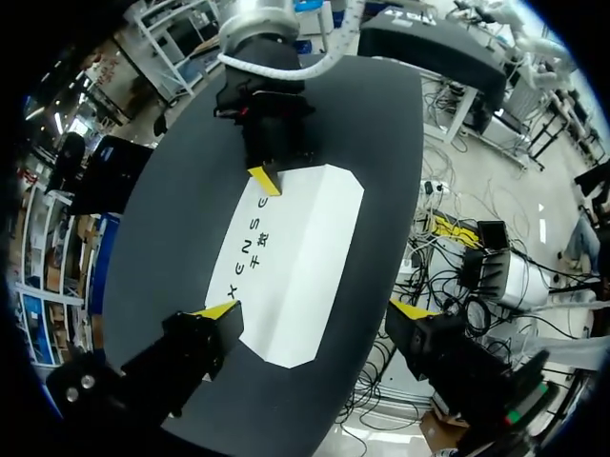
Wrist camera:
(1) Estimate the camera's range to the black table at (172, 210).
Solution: 34.4 centimeters
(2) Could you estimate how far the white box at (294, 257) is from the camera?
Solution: 17.0 centimeters
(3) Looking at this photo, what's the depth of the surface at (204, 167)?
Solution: 35.6 centimeters
